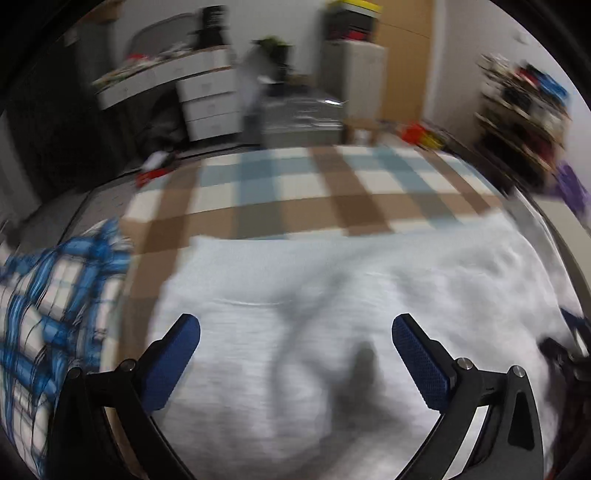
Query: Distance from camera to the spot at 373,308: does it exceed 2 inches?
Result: Yep
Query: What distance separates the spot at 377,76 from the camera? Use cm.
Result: 113.4 centimetres
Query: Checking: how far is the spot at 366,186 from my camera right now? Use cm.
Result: 30.7 centimetres
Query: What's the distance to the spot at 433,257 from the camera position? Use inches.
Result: 6.9 inches
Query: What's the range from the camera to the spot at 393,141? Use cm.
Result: 151.7 centimetres
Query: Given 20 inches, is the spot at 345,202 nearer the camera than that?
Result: Yep
